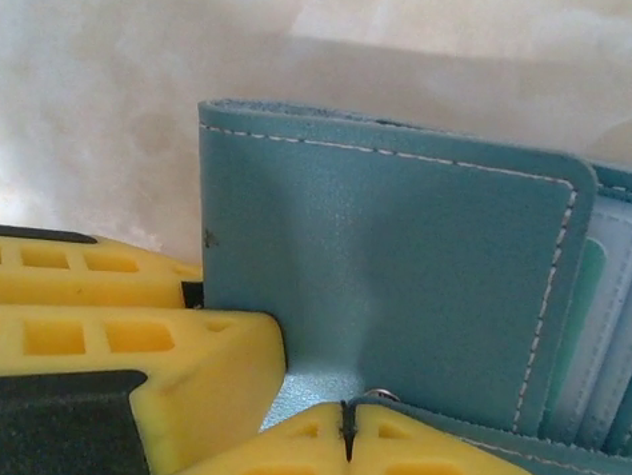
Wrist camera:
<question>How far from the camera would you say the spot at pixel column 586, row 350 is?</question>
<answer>3.0 inches, roughly.</answer>
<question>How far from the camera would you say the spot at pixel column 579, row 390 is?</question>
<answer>3.1 inches, roughly.</answer>
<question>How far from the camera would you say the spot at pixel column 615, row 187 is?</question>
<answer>2.8 inches, roughly.</answer>
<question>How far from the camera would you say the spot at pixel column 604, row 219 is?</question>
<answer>2.8 inches, roughly.</answer>
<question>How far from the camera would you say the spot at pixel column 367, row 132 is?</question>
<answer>3.0 inches, roughly.</answer>
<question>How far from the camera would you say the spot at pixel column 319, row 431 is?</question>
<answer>3.2 inches, roughly.</answer>
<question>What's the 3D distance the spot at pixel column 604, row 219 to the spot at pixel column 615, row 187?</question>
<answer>Roughly 0.2 inches in a straight line.</answer>
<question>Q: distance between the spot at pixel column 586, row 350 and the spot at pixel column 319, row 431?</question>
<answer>Close to 1.6 inches.</answer>
